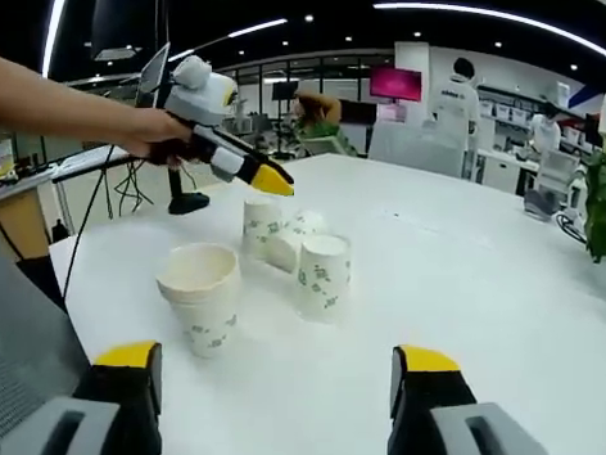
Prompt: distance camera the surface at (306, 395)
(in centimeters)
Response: ~20.7 cm

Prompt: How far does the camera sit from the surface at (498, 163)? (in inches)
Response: ~82.2 in

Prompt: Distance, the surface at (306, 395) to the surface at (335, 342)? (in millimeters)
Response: ~73 mm

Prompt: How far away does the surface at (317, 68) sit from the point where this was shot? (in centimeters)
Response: ~495.7 cm

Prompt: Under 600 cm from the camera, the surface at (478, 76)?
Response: yes

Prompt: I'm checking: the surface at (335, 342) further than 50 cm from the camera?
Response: no

